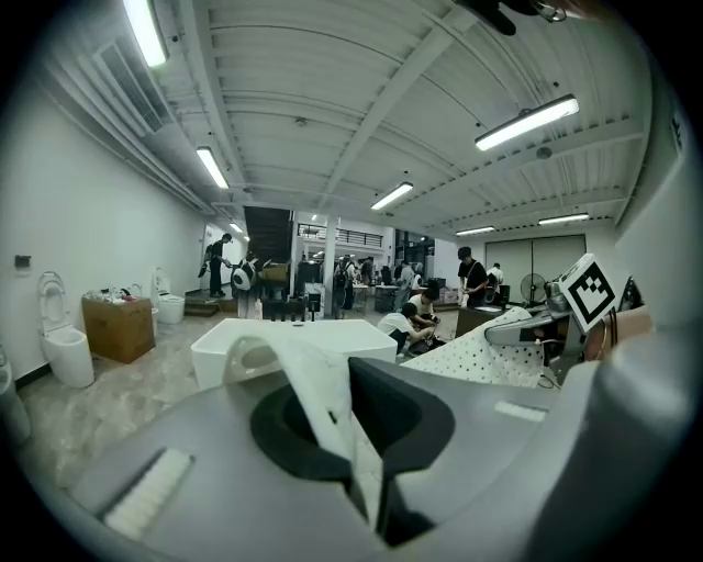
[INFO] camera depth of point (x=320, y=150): 2.12 m
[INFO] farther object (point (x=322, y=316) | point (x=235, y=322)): point (x=322, y=316)
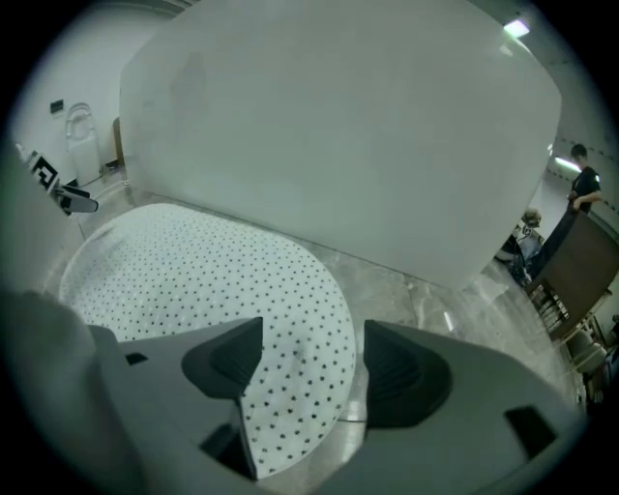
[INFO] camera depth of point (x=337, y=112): 0.21 m
